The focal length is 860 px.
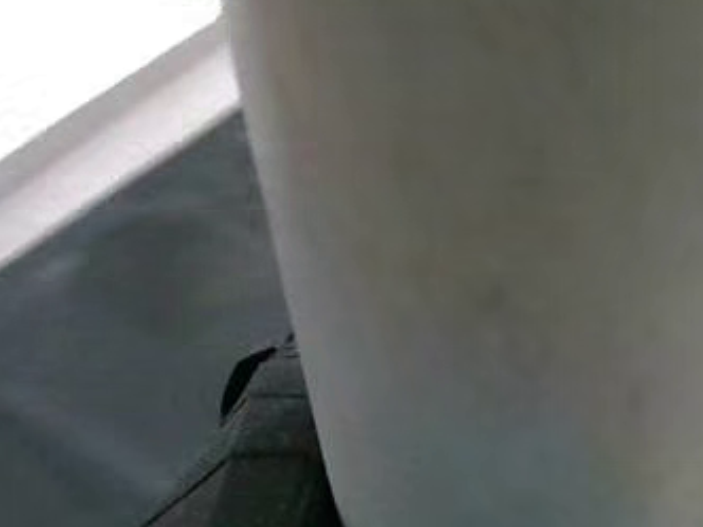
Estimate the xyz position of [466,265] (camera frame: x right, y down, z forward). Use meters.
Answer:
(0.006, 0.000, 0.046)

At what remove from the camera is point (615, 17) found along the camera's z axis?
3.6cm

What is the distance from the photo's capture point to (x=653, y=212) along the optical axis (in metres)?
0.041

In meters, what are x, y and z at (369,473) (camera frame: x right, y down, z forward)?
(0.001, 0.014, 0.056)

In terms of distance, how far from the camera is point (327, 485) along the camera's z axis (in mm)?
68

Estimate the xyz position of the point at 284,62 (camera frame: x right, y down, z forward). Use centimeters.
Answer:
(-0.3, -1.0, 4.5)

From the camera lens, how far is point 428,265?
0.047 metres

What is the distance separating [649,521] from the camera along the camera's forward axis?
51 millimetres

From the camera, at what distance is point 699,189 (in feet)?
0.132

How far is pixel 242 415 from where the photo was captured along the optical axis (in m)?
0.075

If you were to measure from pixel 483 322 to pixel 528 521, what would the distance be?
0.014 m

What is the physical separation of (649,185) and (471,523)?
0.025 m

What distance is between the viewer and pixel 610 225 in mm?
42

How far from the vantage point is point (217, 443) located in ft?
0.239
